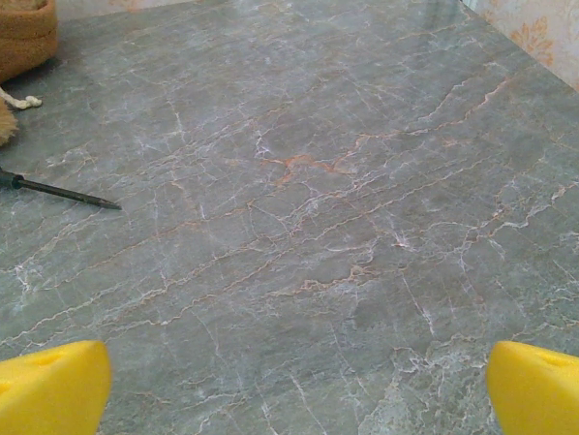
Query: Compare the depth of the point at 63,427 and the point at 167,205. Which is farther?
Result: the point at 167,205
Query: Does the point at 355,253 appear closer to the camera than the point at 425,171 in this picture? (Y/N)
Result: Y
Query: Which of the point at 118,39 and the point at 18,96 is the camera farther from?
Result: the point at 118,39
Query: What's the camera's distance to the point at 466,327?
Result: 15.9 centimetres
Query: Give an estimate of the distance between the point at 425,171 and the point at 466,327.
Result: 9.4 centimetres
